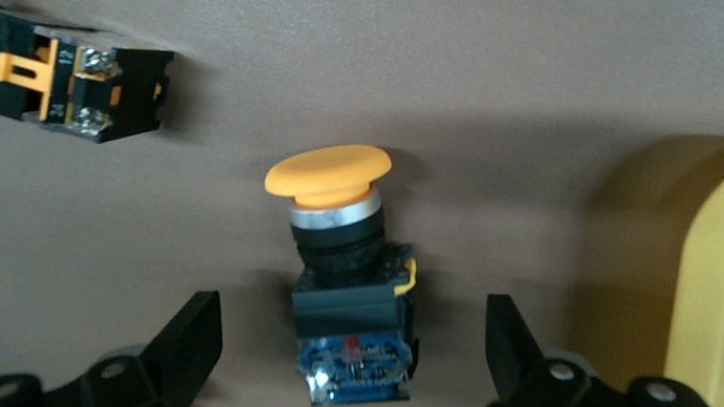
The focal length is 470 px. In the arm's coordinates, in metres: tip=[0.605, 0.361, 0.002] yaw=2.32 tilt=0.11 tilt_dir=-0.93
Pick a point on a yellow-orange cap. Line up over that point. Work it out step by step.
Yellow-orange cap: at (328, 173)
Spot straight below the gripper: (359, 307)
Error right in the image ≈ -0.004 m
Error up in the image ≈ 0.052 m
Image right, in the arm's axes = (cos(yaw), sin(yaw)) = (cos(2.32), sin(2.32)) = (-0.681, 0.732)
Image up, in the arm's axes = (-sin(yaw), cos(yaw)) = (-0.732, -0.681)
Move = error right × image right + error up × image up = -0.004 × (-0.681, 0.732) + 0.052 × (-0.732, -0.681) = (-0.035, -0.038) m
Goal = tip + move = (0.605, 0.361) + (-0.035, -0.038) = (0.570, 0.323) m
Length of the move = √((-0.035)² + (-0.038)²) = 0.052 m
Lined up already (within 0.02 m)? 0.052 ≥ 0.02, so no
